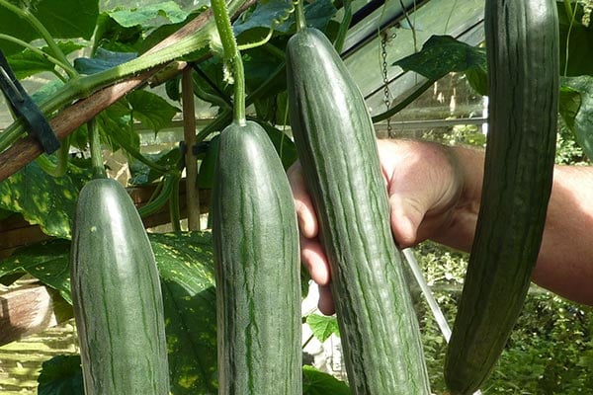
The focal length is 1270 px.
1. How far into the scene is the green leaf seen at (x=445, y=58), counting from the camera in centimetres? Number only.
124.2
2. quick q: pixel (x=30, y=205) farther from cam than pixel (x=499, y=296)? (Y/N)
Y
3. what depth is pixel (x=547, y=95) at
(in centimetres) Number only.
95.6
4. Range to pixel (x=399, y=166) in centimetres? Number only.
107.3
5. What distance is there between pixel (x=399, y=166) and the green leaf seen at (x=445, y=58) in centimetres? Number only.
21.0
